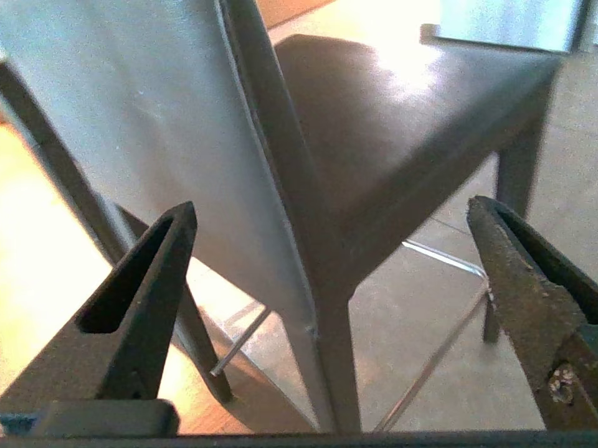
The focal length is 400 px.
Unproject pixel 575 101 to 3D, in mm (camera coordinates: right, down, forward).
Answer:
(894, -396, 1271)

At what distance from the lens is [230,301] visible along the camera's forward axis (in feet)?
3.156

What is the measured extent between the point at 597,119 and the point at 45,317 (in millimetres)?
1671

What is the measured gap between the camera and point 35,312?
1.073 meters

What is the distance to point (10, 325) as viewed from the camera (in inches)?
41.69

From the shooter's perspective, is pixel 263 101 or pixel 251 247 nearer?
pixel 263 101

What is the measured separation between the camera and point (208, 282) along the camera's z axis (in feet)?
3.381

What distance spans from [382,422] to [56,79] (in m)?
0.674

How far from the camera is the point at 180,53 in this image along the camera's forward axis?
0.169 meters

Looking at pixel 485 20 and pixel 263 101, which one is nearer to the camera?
pixel 263 101

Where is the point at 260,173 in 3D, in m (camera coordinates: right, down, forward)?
(-0.018, -0.024, 0.190)

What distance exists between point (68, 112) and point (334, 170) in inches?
9.13

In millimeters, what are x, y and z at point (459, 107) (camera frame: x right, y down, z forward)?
(142, -103, 352)

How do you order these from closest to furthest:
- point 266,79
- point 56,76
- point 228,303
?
point 266,79
point 56,76
point 228,303

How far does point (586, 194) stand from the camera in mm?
974

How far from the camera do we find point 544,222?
0.943 meters

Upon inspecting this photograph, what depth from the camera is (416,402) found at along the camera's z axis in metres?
0.696

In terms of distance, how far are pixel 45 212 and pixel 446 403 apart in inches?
57.34

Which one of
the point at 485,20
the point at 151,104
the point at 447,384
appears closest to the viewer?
the point at 151,104

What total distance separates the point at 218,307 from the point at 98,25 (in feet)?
2.674

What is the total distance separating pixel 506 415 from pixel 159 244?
73.1 cm

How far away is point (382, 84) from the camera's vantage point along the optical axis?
409 mm

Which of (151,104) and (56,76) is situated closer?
(151,104)
